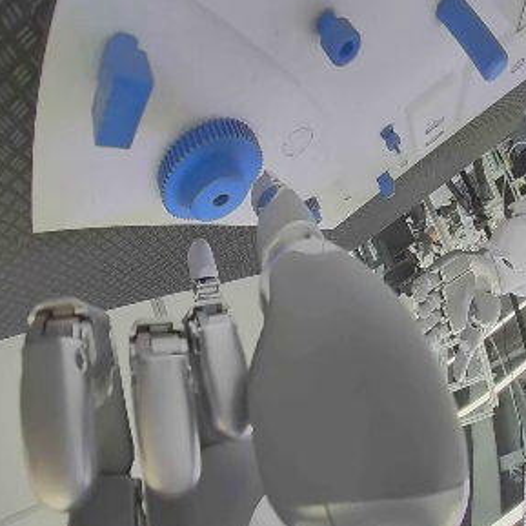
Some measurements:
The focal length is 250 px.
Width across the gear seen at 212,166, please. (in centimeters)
5.8
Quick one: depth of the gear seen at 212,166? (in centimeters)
11.5
